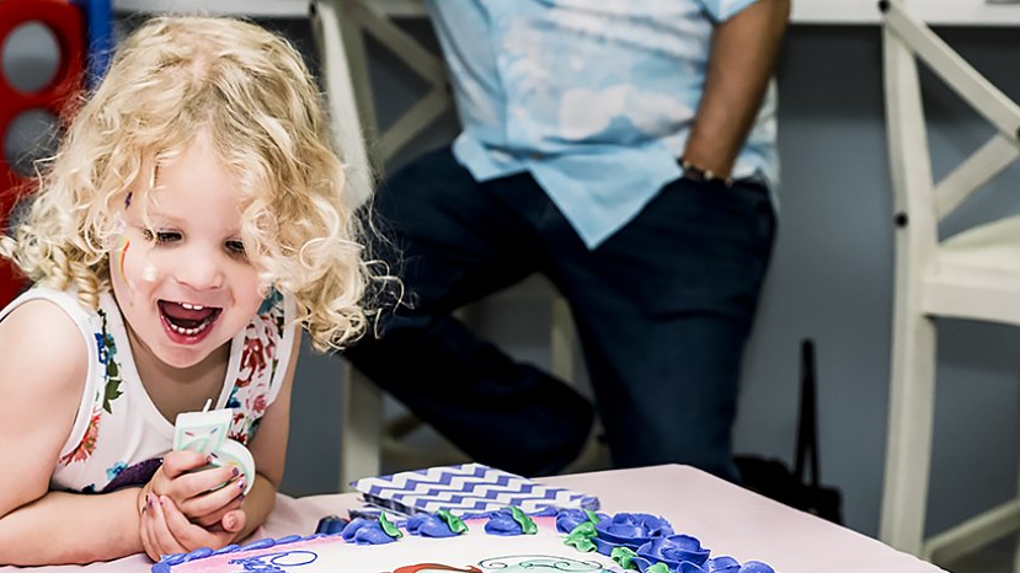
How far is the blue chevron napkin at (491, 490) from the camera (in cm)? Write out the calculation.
Edges: (360, 494), (594, 496)
Physical span ≈ 13.0 cm
Span in the image = √((594 − 360)² + (496 − 494)²) = 234 px
Focal length ≈ 2780 px
Distance = focal length × physical span ÷ span in the image = 2780 × 13.0 ÷ 234 = 154.4 cm
